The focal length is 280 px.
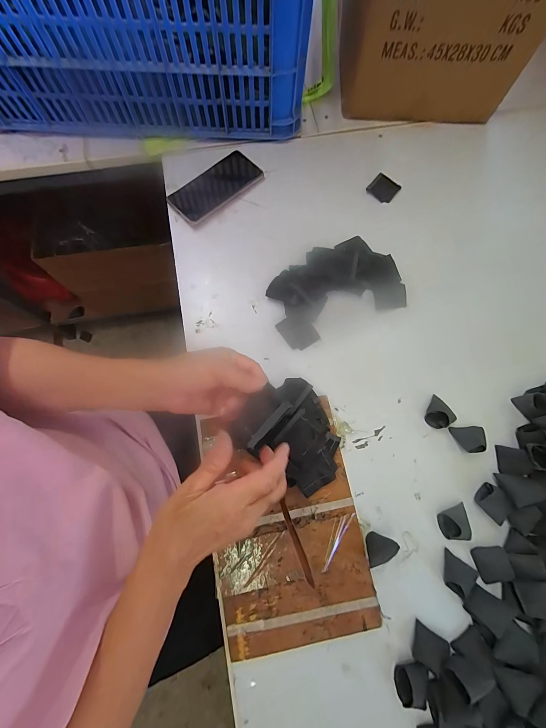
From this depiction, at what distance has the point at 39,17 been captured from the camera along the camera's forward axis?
15.20 inches

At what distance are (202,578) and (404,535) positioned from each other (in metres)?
0.314

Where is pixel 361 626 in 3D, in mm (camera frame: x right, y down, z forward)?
(102, 301, 324)

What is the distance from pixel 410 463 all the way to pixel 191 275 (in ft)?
1.402

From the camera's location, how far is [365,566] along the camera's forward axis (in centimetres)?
33.9

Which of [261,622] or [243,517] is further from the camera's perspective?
[261,622]

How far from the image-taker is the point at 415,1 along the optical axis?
1.333 ft

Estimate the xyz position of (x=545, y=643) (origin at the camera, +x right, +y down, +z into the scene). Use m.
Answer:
(0.297, 0.305, 0.308)

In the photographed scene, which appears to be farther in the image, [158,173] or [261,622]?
[158,173]

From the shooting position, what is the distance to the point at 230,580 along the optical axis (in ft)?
1.103

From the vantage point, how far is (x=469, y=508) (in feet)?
1.198

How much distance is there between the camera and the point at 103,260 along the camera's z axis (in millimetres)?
811

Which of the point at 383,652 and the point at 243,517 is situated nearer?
the point at 243,517

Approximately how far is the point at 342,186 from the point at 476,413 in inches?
16.99

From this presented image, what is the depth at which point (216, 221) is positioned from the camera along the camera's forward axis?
19.02 inches

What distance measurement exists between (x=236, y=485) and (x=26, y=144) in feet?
2.413

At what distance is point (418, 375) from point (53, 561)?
1.477 ft

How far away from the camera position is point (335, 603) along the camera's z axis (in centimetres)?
33.1

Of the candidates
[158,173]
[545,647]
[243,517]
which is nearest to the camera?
[243,517]

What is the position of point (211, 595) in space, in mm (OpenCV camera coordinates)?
(-95, 355, 433)

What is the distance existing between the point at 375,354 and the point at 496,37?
527 millimetres

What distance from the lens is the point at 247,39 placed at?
403 millimetres

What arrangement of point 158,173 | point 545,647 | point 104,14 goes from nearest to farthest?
point 545,647
point 104,14
point 158,173
